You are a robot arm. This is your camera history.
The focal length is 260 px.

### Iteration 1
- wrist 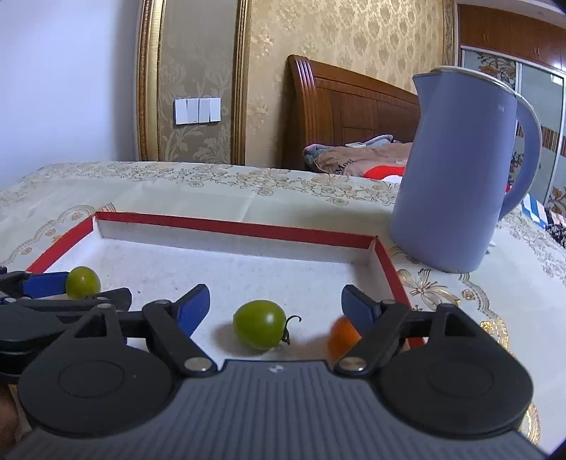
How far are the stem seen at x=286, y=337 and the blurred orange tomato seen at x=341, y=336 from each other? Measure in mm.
42 millimeters
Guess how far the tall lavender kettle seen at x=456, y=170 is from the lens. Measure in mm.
234 millimeters

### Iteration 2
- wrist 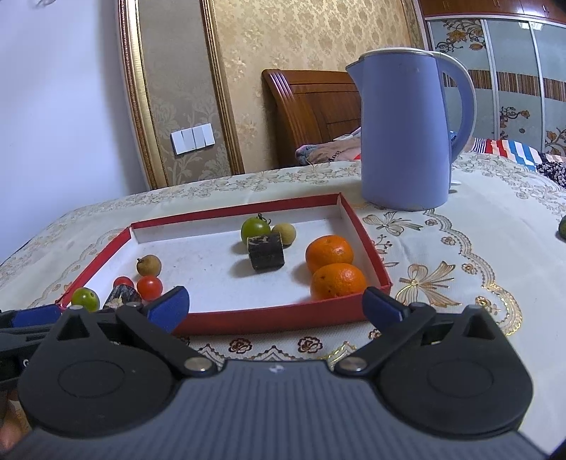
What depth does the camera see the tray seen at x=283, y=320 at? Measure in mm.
185 millimeters
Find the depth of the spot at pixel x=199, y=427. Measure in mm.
36 millimeters
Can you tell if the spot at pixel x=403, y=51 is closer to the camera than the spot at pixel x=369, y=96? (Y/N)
Y
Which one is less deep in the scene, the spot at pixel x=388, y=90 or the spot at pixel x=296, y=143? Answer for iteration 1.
the spot at pixel x=296, y=143
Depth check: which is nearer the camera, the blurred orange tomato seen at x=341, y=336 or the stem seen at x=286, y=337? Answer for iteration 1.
the blurred orange tomato
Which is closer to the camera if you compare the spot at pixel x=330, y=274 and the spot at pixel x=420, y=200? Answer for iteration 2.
the spot at pixel x=330, y=274
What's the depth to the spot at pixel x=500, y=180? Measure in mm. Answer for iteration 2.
389 millimeters
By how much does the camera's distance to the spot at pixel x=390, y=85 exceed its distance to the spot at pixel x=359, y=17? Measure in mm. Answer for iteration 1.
302 millimeters
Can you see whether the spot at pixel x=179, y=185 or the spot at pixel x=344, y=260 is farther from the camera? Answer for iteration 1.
the spot at pixel x=179, y=185
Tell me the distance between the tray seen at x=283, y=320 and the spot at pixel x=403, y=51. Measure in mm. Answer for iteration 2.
354 millimeters
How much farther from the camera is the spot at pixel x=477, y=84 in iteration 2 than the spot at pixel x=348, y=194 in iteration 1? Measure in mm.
1734 millimeters
